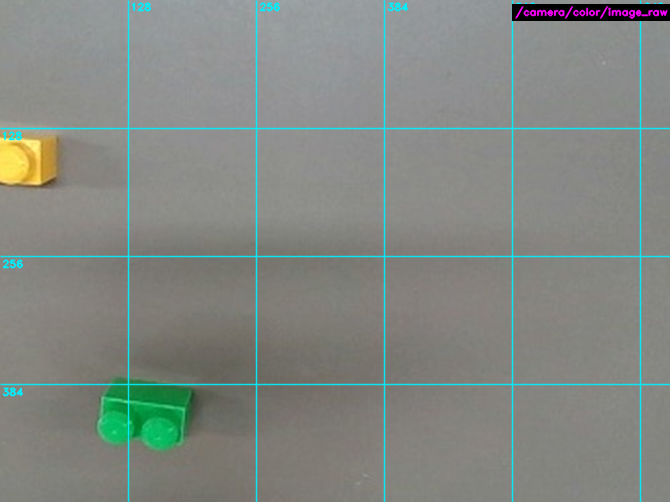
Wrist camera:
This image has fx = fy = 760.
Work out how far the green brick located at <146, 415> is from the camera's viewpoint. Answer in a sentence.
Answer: The estimated depth of the green brick located at <146, 415> from the camera is 54.4 centimeters.
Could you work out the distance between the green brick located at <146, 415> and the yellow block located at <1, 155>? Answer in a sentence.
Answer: The yellow block located at <1, 155> lies at a distance from the green brick located at <146, 415> of about 20.8 centimeters.
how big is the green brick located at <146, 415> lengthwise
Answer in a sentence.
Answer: The longest side of the green brick located at <146, 415> is approximately 6.6 centimeters.
